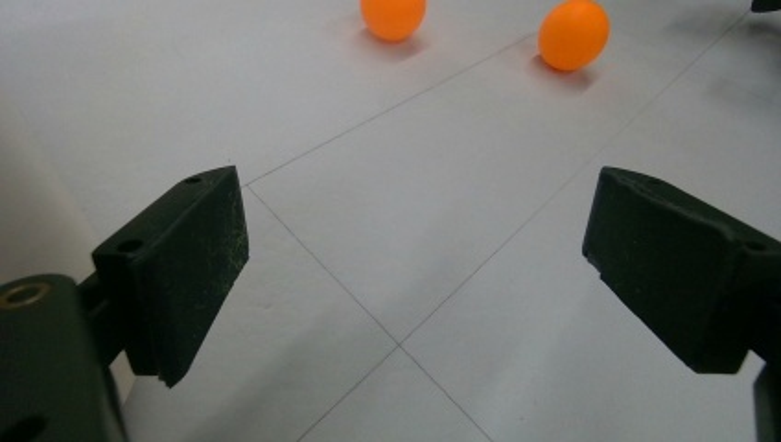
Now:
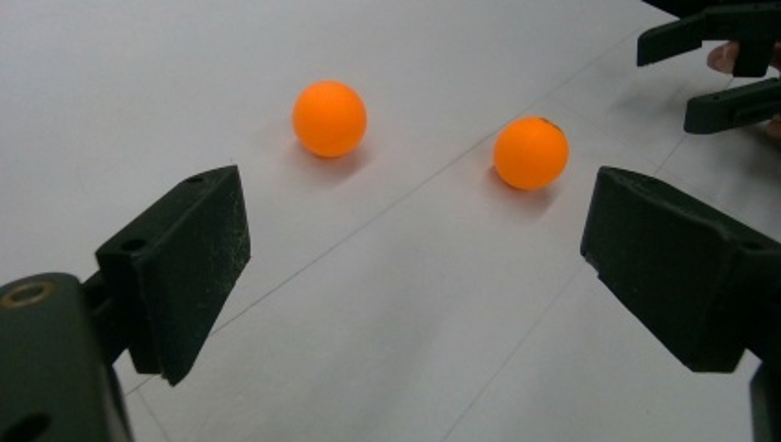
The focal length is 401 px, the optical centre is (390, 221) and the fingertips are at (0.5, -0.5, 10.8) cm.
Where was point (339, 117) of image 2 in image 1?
[401, 6]
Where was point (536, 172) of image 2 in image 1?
[578, 52]
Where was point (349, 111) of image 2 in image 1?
out of view
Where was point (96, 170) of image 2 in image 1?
[190, 44]
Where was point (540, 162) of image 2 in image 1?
[582, 43]
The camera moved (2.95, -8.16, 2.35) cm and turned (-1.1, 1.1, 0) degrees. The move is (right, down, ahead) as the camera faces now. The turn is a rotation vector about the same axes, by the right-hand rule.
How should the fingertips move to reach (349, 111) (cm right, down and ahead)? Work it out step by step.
Match in image 1: out of view, so can't triangulate
Depth by eye ≈ 20.5 cm
Right of the camera = (x − centre x) × depth ÷ focal length = (349 − 390) × 20.5 ÷ 401 = -2.1 cm
Down from the camera = (y − centre y) × depth ÷ focal length = (111 − 221) × 20.5 ÷ 401 = -5.6 cm
Offset = (right, down, depth) − fingertips = (-2.1, -5.6, 20.5) − (0.5, -0.5, 10.8) = (-2.6, -5.1, 9.7) cm
Would the fingertips close on that exact spot? no
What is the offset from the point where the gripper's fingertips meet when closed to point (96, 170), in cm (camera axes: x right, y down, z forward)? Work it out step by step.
Match in image 1: (190, 44)
Lens distortion: small
Without the rotation = (190, 44) rotated by (1.1, -1.1, 0) degrees = (178, 33)
Parallax in y = 33 − 170 = -137 px
Pixels from centre = 33 − 221 = -188 px
Depth = (focal length × move down − pixels from centre × move ahead) ÷ parallax = (401 × (-8.16) − (-188) × 2.35) ÷ (-137) = (-3272.16 − (-441.8)) ÷ (-137) = -2830.36 ÷ (-137) = 20.7 cm
Right of the camera = (x − centre x) × depth ÷ focal length = (96 − 390) × 20.7 ÷ 401 = -15.2 cm
Down from the camera = (y − centre y) × depth ÷ focal length = (170 − 221) × 20.7 ÷ 401 = -2.6 cm
Offset = (right, down, depth) − fingertips = (-15.2, -2.6, 20.7) − (0.5, -0.5, 10.8) = (-15.7, -2.1, 9.9) cm
Would the fingertips close on that exact spot? no
